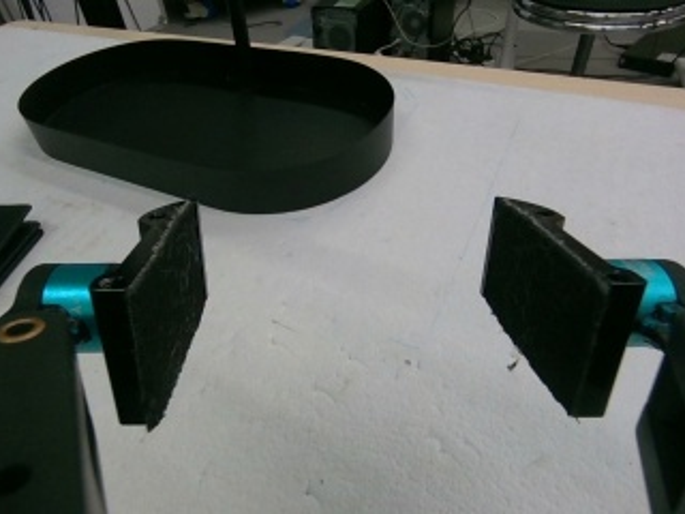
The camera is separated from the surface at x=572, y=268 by 8 centimeters.
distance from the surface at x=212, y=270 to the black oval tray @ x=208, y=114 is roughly 17 centimeters
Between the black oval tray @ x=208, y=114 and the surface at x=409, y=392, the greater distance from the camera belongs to the black oval tray @ x=208, y=114.
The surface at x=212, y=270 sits 23 centimeters from the camera.
